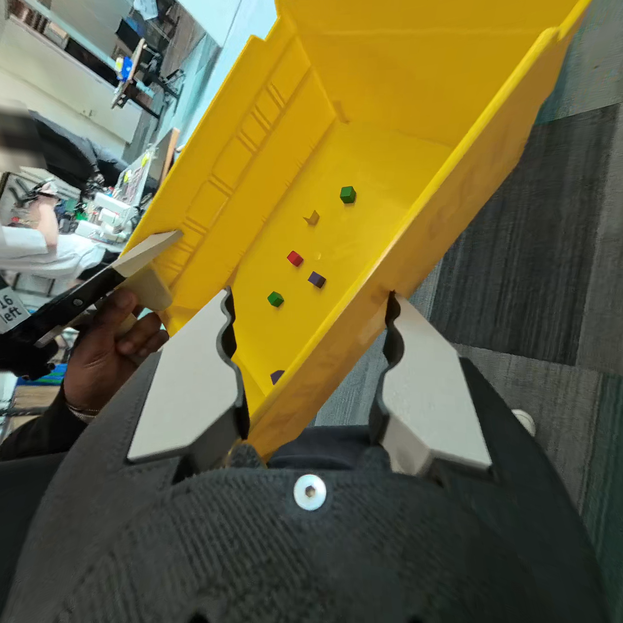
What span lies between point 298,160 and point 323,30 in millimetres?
98

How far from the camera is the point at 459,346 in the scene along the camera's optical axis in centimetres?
103.9

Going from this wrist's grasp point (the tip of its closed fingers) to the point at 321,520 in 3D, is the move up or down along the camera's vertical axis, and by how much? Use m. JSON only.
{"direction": "down", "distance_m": 0.051}

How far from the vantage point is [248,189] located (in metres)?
0.266

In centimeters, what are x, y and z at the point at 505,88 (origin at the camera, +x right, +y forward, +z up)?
(7.3, 9.8, 8.4)

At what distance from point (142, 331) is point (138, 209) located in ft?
5.183

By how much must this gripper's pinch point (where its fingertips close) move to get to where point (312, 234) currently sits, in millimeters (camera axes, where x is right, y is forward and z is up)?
(1, 101, 61)

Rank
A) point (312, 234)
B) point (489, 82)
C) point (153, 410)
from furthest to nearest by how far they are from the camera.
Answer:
point (312, 234), point (489, 82), point (153, 410)

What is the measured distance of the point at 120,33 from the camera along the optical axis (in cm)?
456.2

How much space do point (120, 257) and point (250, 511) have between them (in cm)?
24.7

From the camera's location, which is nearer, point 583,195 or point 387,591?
point 387,591

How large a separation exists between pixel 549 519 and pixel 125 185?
2.665 metres

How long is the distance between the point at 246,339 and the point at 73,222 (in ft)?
15.533

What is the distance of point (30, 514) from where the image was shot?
0.189 meters

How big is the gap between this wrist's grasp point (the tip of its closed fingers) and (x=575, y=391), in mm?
1086

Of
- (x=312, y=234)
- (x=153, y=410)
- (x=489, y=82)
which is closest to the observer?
(x=153, y=410)

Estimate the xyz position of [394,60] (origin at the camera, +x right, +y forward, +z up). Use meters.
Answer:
(0.056, 0.177, 0.169)

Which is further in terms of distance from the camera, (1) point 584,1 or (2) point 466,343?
(2) point 466,343

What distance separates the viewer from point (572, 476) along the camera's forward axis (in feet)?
2.551

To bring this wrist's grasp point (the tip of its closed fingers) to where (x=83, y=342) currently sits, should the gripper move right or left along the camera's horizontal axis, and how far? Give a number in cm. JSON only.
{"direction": "left", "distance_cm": 20.1}

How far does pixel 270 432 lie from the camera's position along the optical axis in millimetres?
148

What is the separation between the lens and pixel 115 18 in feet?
15.538

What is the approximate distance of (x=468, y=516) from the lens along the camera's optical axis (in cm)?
4.7

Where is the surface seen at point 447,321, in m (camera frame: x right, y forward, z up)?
(0.568, 1.089, -0.040)

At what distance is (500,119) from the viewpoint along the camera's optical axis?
10.6 cm

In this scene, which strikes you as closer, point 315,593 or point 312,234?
point 315,593

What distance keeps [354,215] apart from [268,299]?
4.40 inches
